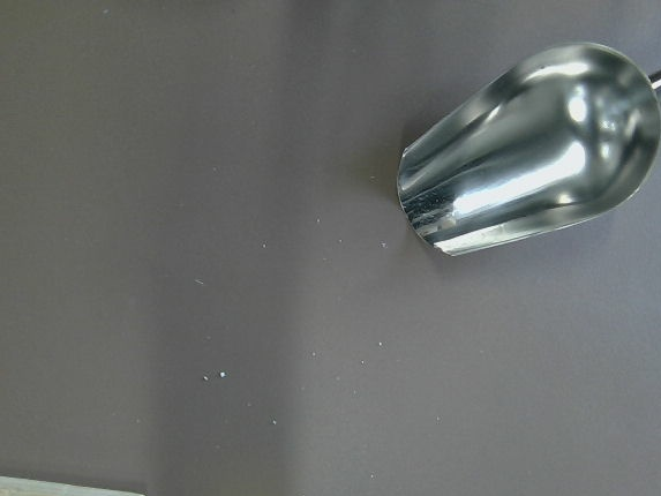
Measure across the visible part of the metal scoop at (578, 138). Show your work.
True size ≈ 9.5 cm
Endpoints: (535, 56), (614, 206)
Size in pixels = √((614 - 535)² + (206 - 56)²) = 170 px
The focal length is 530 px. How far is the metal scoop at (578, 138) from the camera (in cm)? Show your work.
Distance = focal length · true size / size in pixels = 530 · 9.5 / 170 = 29.6 cm
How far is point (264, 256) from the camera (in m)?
0.336
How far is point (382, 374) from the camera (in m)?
0.343
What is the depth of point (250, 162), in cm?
33.2
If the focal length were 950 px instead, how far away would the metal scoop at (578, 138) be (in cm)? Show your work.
Distance = focal length · true size / size in pixels = 950 · 9.5 / 170 = 53.1 cm
